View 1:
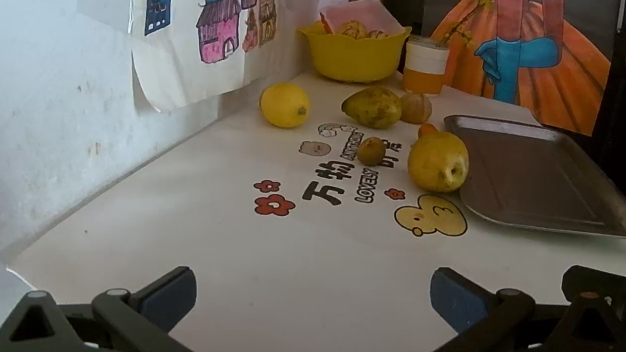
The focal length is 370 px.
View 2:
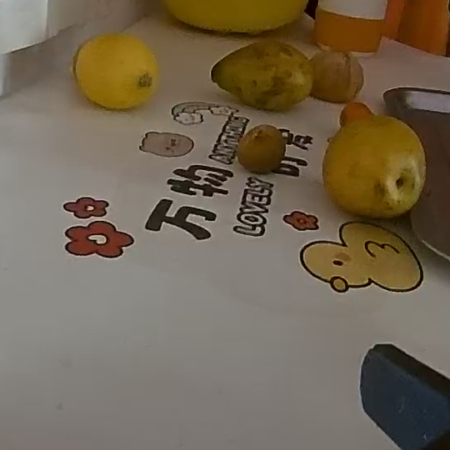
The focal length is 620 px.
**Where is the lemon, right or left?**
right

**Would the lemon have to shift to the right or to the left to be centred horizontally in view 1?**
left

